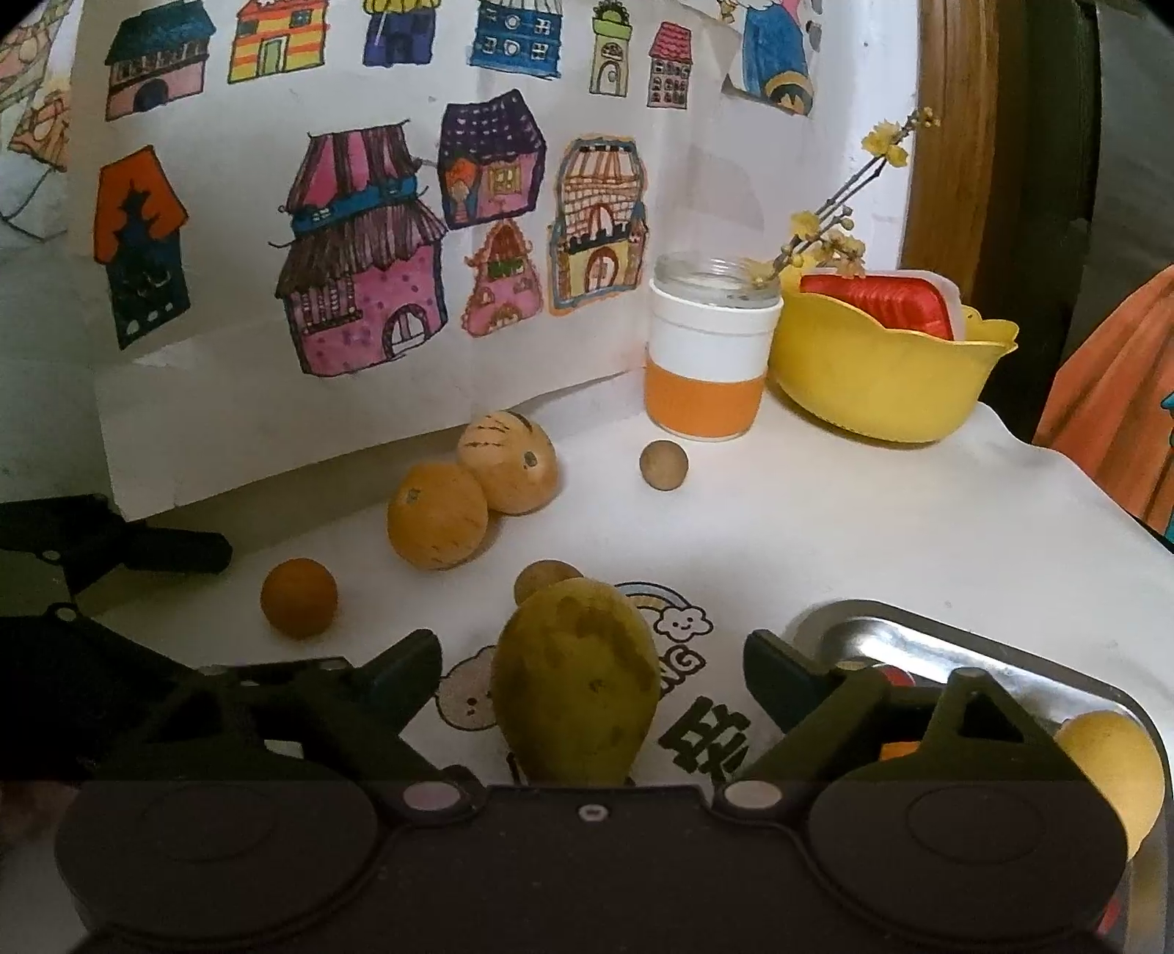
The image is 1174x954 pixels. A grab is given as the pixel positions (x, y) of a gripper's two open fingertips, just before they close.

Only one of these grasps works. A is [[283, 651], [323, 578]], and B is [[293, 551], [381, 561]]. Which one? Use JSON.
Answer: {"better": "A", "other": "misses"}

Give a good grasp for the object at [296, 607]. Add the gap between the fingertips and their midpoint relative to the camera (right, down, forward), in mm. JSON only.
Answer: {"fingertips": [[273, 651], [337, 578]], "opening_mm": 47, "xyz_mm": [-120, 45, 205]}

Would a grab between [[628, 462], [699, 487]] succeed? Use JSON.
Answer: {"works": true}

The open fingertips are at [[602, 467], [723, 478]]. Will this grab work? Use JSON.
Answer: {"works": true}

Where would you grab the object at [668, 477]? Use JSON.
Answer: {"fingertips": [[621, 472], [704, 477]]}

